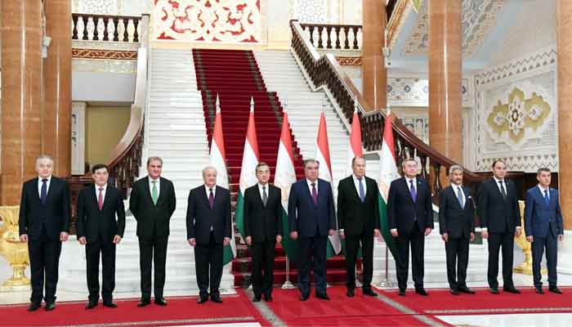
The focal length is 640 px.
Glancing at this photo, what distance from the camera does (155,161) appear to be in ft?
17.2

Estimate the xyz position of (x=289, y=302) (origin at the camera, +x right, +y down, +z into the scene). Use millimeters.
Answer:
(31, 1158, 5359)

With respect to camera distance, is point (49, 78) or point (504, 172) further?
point (49, 78)

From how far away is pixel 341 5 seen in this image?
17.7 m

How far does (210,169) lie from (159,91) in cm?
627

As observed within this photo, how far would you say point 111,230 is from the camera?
518 centimetres

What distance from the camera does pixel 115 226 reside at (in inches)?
205

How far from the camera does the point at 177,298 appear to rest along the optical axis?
554 cm

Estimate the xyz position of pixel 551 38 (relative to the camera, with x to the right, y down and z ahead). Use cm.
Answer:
(458, -217, 1108)

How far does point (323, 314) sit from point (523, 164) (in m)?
8.26

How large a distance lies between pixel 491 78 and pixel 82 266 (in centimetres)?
985

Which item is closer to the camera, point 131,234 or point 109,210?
point 109,210

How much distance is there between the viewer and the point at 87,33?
46.1 ft

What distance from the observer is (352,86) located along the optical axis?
34.6 feet

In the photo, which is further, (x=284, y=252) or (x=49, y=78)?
(x=49, y=78)

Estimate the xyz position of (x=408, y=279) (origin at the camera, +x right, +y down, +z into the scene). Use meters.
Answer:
(1.24, 1.17, 6.45)

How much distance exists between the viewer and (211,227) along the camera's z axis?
536 centimetres

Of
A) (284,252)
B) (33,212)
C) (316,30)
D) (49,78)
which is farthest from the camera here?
(316,30)

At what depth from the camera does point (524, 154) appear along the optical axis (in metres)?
11.9

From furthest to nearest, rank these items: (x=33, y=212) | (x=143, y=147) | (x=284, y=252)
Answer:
1. (x=143, y=147)
2. (x=284, y=252)
3. (x=33, y=212)

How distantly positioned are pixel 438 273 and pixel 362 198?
1.38 meters

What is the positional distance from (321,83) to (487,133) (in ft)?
12.8

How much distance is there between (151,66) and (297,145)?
172 inches
